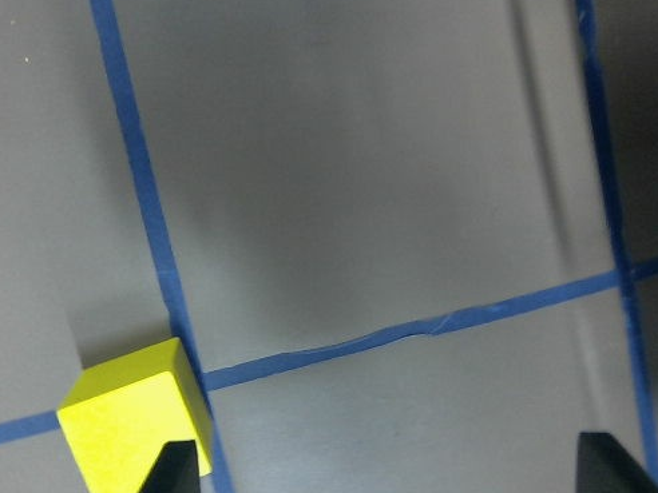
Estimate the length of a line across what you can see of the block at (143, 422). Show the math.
True size ≈ 6.2 cm
Opposite edges: (71, 452), (202, 399)
Apparent size = √((202 − 71)² + (452 − 399)²) = 141 px
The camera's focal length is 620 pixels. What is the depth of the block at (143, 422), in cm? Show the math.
Depth = focal length × true size / apparent size = 620 × 6.2 / 141 = 27.3 cm
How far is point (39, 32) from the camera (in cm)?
28.1
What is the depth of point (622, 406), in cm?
35.8
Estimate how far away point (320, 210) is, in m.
0.315
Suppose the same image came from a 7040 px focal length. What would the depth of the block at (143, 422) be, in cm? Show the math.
Depth = focal length × true size / apparent size = 7040 × 6.2 / 141 = 309.6 cm
